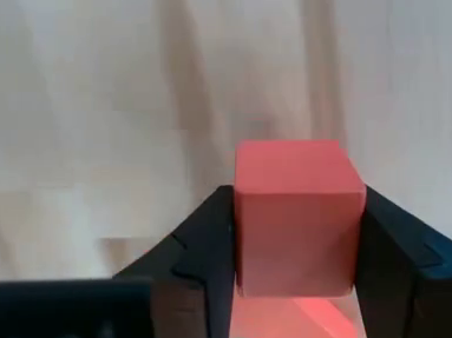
Q: How wide should I open the fingers to get around the red-orange cube, in meters?
A: 0.027m.
Q: How much does the red-orange cube measure along its longest side, in meters?
A: 0.039m.
Q: Looking at this photo, what's the depth of the red-orange cube, in meters?
A: 0.082m.
